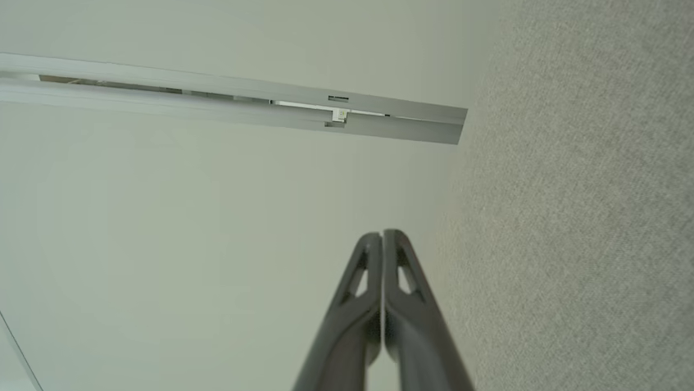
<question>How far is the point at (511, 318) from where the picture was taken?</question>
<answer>~251 mm</answer>
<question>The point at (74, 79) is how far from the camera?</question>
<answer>~682 mm</answer>
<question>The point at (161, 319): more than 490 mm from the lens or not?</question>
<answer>Yes</answer>
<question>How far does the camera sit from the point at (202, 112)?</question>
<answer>~722 mm</answer>
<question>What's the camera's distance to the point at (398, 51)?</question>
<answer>~668 mm</answer>
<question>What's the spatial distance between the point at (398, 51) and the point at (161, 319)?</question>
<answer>~825 mm</answer>
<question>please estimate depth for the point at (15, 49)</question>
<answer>~664 mm</answer>
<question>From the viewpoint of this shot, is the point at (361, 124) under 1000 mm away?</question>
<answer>Yes</answer>
